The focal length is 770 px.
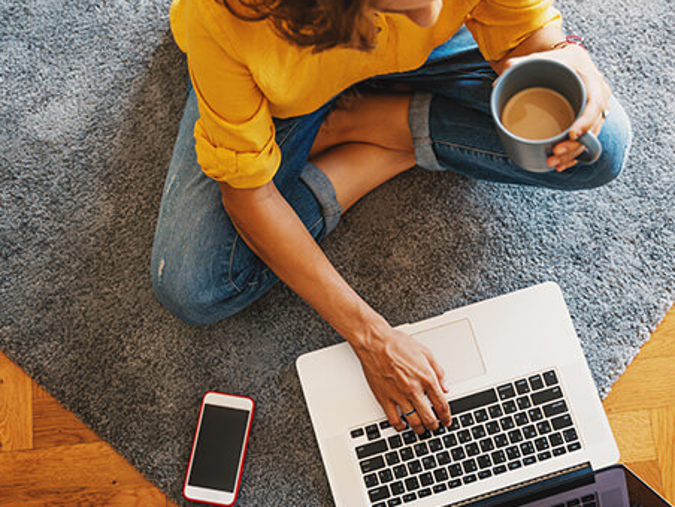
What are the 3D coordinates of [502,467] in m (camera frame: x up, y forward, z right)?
(-0.30, 1.08, 0.23)

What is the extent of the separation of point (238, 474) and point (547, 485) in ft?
1.47

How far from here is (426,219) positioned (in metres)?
1.22

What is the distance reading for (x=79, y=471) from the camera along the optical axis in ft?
3.92

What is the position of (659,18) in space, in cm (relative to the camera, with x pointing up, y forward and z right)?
(39, 123, 53)

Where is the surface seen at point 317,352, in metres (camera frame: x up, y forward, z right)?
(-0.14, 1.14, -0.03)

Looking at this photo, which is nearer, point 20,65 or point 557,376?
point 557,376

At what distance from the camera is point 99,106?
127cm

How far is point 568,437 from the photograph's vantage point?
3.54ft

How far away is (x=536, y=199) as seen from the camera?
3.97 feet

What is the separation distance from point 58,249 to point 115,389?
24 centimetres

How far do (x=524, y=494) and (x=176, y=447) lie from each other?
52 centimetres

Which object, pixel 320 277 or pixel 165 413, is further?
pixel 165 413

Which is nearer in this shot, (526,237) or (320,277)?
(320,277)

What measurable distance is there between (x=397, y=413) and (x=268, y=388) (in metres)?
0.23

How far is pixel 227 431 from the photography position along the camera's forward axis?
3.86ft

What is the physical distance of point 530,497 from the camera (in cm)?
107

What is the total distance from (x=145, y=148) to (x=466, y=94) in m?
0.54

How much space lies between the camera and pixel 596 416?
1080 millimetres

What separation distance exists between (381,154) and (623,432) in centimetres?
56

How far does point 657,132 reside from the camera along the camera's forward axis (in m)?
1.21
